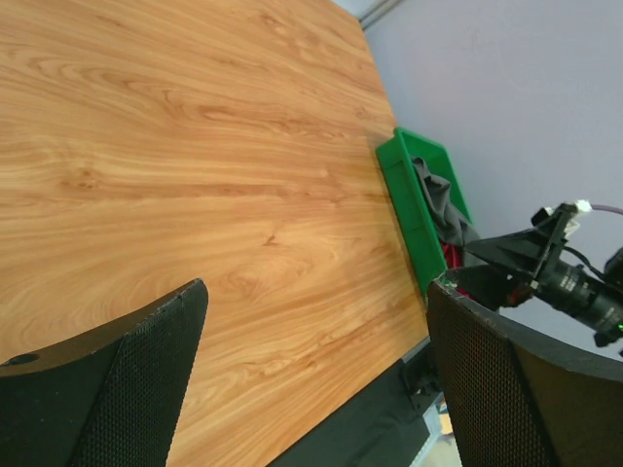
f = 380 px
Estimate the camera's range to the surface at (37,165). Report lengths in millimetres. Digits only.

274

I want to know how far the grey t-shirt at (436,197) is from the camera. Report lengths in millimetres. Digits only.

665

Camera-to-surface at (281,37) range in millimetres? Digits only.

600

Give me the range from the camera to the surface at (527,435). Report lengths in millimetres. Digits only.

76

If you measured straight from the surface at (306,51) to the grey t-shirt at (436,197) with a ruler, what would you get in millimetres? Digits only.

339

What's the depth to the surface at (496,228) in millimetres? Digits only.

826

